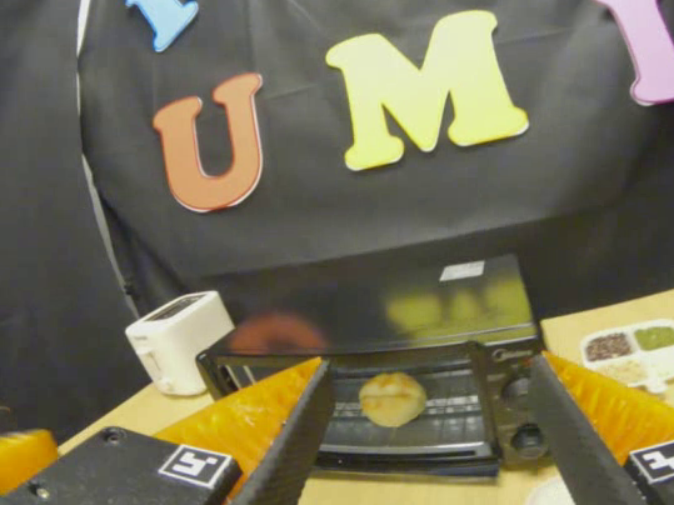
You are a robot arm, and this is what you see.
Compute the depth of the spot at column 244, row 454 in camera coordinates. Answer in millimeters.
Approximately 94 millimeters.
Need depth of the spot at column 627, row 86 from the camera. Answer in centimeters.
54.2 centimeters, roughly.
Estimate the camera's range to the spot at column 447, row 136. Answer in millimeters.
About 701 millimeters from the camera.
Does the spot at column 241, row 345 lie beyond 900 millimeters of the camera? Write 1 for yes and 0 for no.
0
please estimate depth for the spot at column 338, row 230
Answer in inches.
The camera is 31.6 inches from the spot at column 338, row 230.
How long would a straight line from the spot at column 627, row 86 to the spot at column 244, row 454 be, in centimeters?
82.1 centimeters or so.
